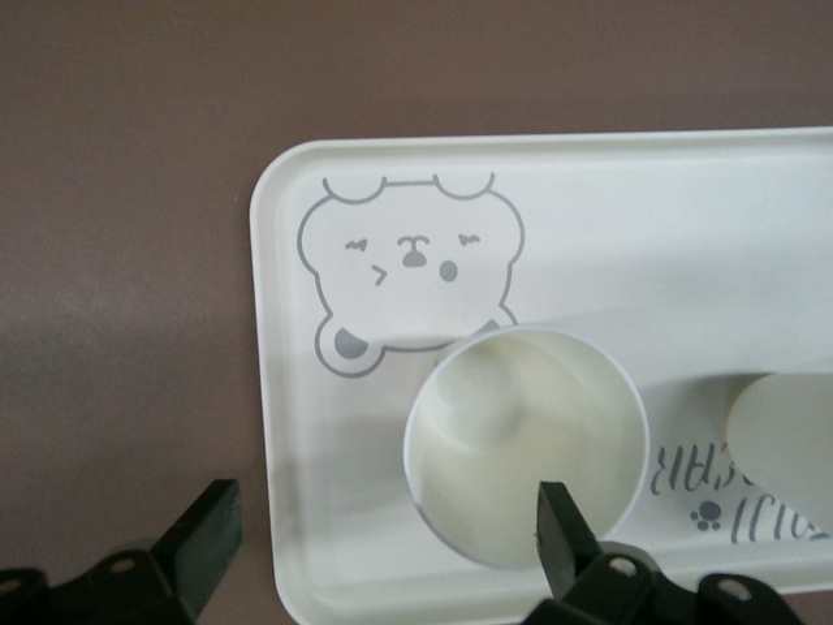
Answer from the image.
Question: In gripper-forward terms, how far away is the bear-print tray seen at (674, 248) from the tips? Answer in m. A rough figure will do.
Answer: 0.09 m

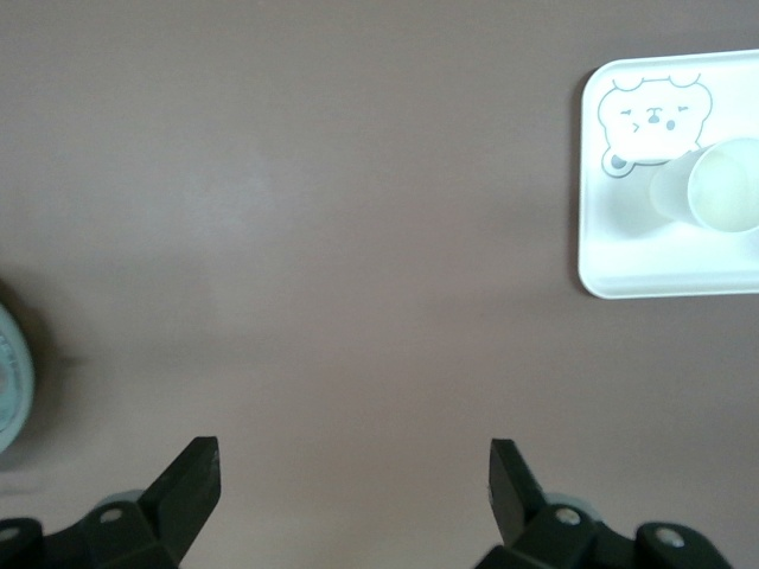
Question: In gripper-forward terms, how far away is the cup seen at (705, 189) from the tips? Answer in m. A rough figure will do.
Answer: 0.28 m

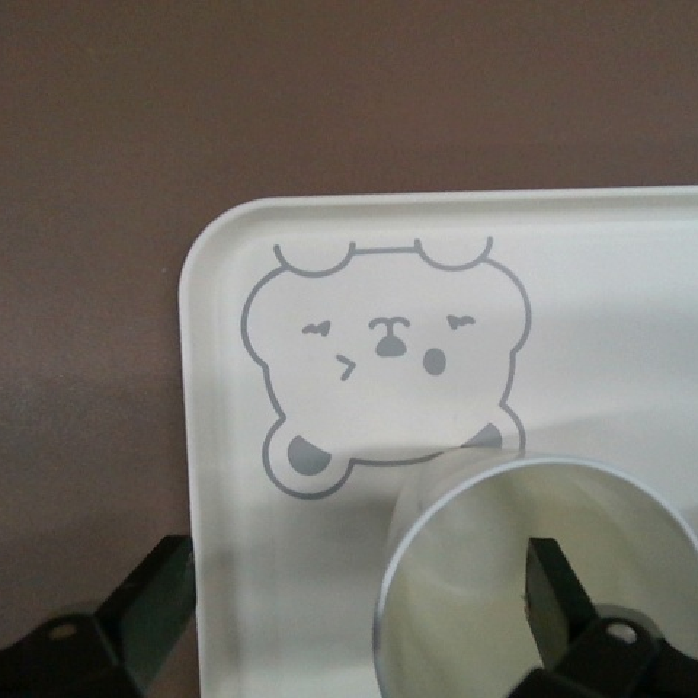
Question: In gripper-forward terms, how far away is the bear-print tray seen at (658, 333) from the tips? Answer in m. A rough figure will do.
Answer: 0.05 m

